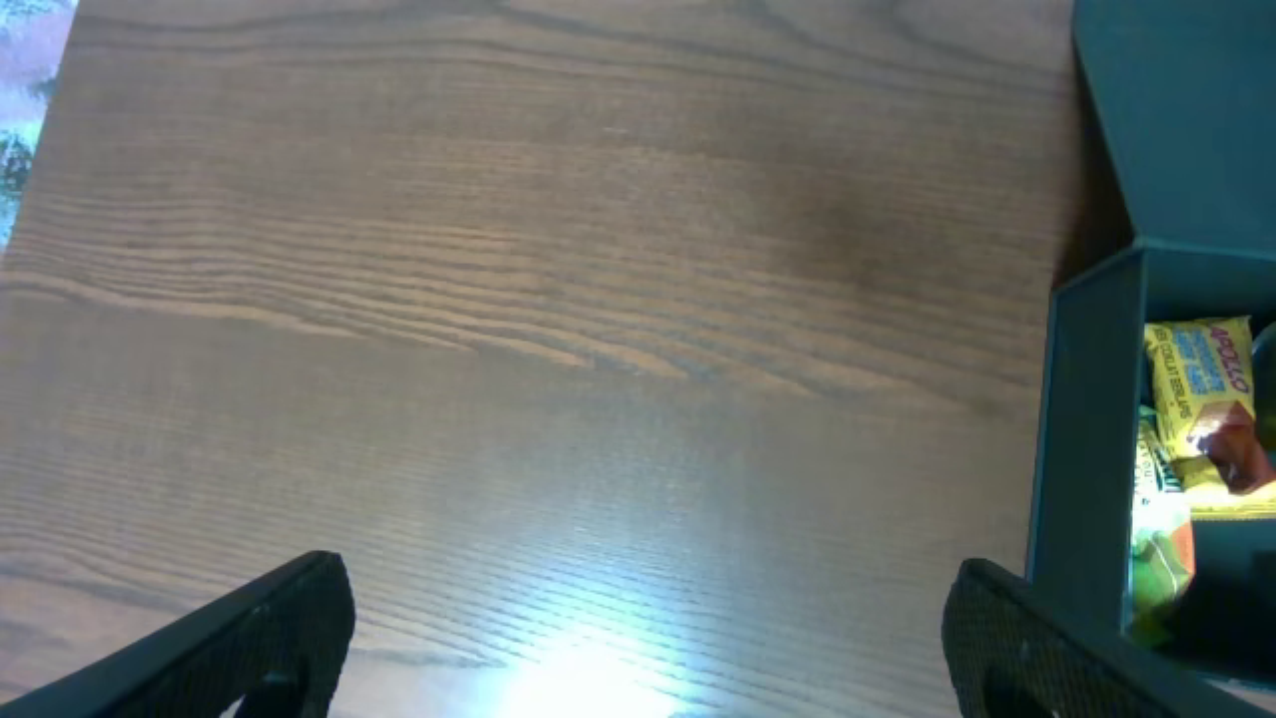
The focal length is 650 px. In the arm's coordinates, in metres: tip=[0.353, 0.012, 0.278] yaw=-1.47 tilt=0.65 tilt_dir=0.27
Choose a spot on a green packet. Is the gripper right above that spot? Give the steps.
Green packet: at (1163, 555)
Going straight down, the gripper lands at: (701, 505)
Offset right in the picture: about 0.220 m
Offset up in the picture: about -0.017 m
Picture right, in the arm's axes = (cos(yaw), sin(yaw)) = (cos(-1.47), sin(-1.47)) = (0.101, -0.995)
Picture up, in the arm's axes = (-sin(yaw), cos(yaw)) = (0.995, 0.101)
Move = offset right * picture right + offset up * picture up = 0.220 * (0.101, -0.995) + (-0.017) * (0.995, 0.101) = (0.005, -0.221) m
Goal = tip + move = (0.353, 0.012) + (0.005, -0.221) = (0.358, -0.209) m
Length of the move = sqrt(0.005^2 + (-0.221)^2) = 0.221 m
Lined up (within 0.02 m)? 0.221 >= 0.02, so no
